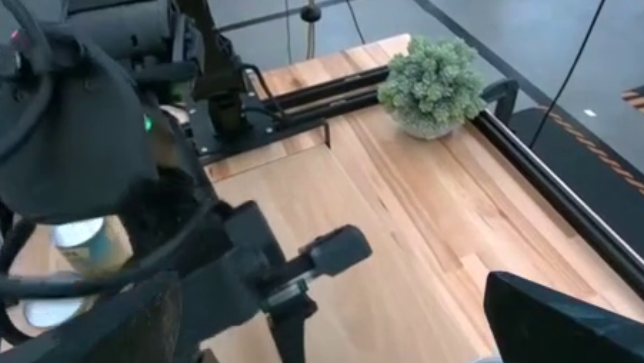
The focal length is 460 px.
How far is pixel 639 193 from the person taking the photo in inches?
68.12

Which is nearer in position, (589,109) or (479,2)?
(589,109)

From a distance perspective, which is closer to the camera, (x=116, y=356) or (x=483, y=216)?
(x=116, y=356)

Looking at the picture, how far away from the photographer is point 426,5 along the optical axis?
2904 millimetres

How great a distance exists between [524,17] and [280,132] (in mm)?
2469

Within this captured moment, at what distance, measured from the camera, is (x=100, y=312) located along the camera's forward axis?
0.08m

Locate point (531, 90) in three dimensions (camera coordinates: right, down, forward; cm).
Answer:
(97.9, -42.1, 224.7)

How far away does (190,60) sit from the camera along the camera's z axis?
0.834ft

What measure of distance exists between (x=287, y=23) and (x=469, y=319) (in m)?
2.46

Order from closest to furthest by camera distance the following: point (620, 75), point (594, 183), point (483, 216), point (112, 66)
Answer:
point (112, 66)
point (483, 216)
point (594, 183)
point (620, 75)

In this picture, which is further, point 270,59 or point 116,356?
point 270,59

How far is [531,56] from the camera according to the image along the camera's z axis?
8.043 feet

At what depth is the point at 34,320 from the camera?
0.44m

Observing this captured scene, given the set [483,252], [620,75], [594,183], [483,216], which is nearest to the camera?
[483,252]

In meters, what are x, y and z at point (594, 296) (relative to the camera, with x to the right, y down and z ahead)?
(0.311, 0.132, 0.536)

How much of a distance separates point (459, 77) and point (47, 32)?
55.7 centimetres

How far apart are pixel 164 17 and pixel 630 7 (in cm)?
316.9

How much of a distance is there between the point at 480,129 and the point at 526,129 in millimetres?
1409

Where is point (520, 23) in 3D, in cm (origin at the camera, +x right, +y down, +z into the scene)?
(109.9, -87.4, 268.5)

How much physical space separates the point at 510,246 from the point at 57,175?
0.55 metres

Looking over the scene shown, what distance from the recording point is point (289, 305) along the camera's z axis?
245 mm

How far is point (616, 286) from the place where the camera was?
0.54m

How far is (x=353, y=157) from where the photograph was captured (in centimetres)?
72.2
